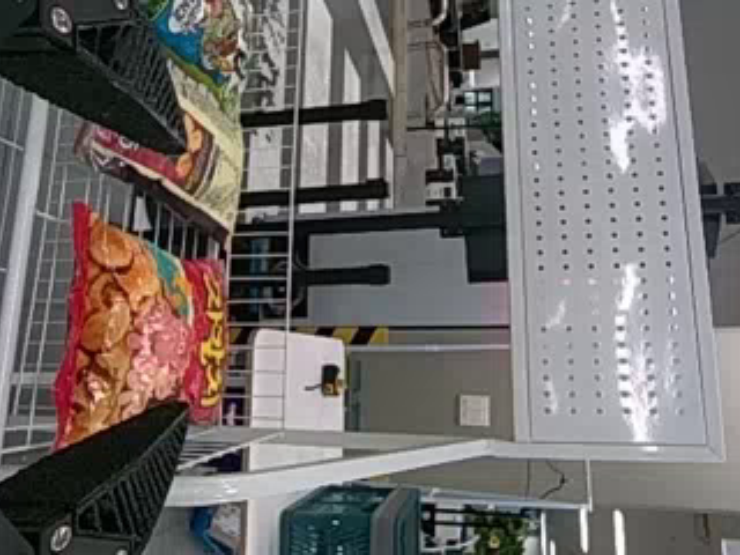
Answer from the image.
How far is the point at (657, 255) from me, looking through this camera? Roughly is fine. It's 49cm away.
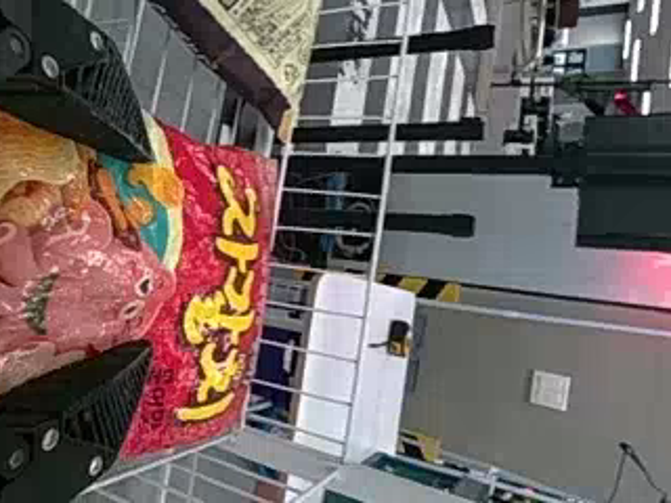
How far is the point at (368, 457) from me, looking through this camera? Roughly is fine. It's 102cm away.
